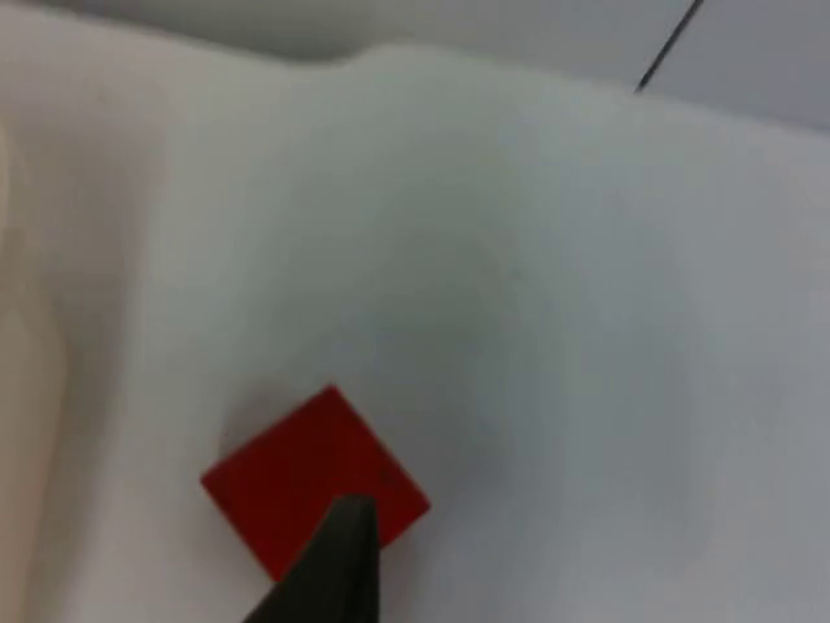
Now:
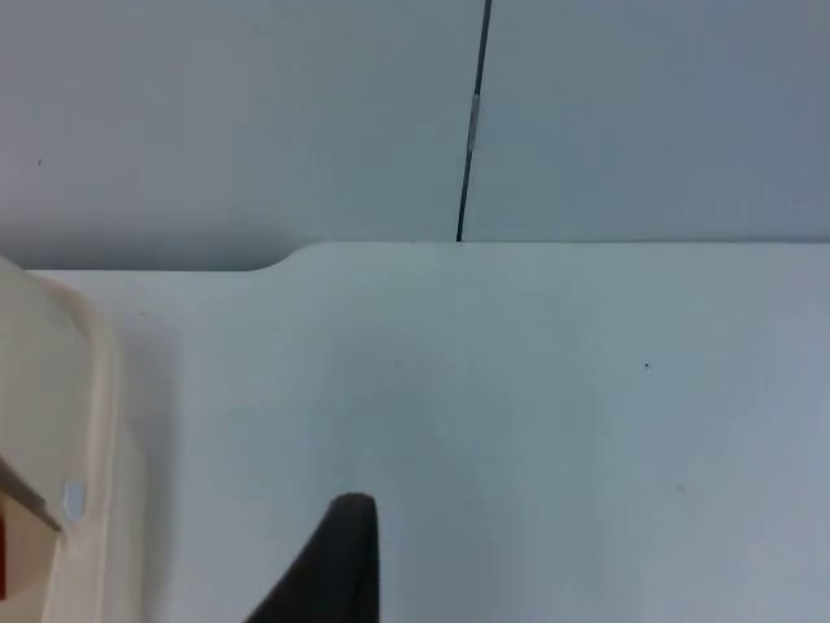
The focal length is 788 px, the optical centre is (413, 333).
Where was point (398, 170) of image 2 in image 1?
out of view
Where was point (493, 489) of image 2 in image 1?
[649, 523]
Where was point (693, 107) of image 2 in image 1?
out of view
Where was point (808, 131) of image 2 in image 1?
out of view
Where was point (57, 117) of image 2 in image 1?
out of view
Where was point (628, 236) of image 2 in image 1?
out of view
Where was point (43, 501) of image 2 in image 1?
out of view
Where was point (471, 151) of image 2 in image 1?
out of view
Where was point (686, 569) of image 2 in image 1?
out of view
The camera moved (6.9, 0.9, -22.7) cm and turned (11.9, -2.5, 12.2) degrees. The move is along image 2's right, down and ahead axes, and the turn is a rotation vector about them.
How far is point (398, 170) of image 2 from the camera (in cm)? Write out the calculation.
In image 1: out of view, so can't triangulate
Depth ≈ 54.1 cm
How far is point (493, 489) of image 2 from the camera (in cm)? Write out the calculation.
In image 1: (649, 523)
Lens distortion: small
Without the rotation = (649, 523) rotated by (-11.9, 2.5, -12.2) degrees = (761, 646)
Disparity in x = 761 - 493 = 268 px
Pixels from centre = 761 - 413 = 348 px
Depth = (focal length · move right - pixels from centre · move ahead) / disparity = (788 · 6.9 - 348 · (-22.7)) / 268 = (5437.2 - (-7899.6)) / 268 = 13336.8 / 268 = 49.8 cm
